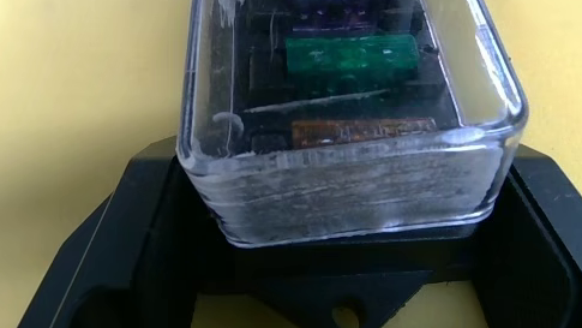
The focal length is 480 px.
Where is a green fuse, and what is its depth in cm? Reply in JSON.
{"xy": [377, 61], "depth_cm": 7.4}
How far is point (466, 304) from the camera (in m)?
0.08
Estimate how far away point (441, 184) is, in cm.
6.1
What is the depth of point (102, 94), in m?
0.12
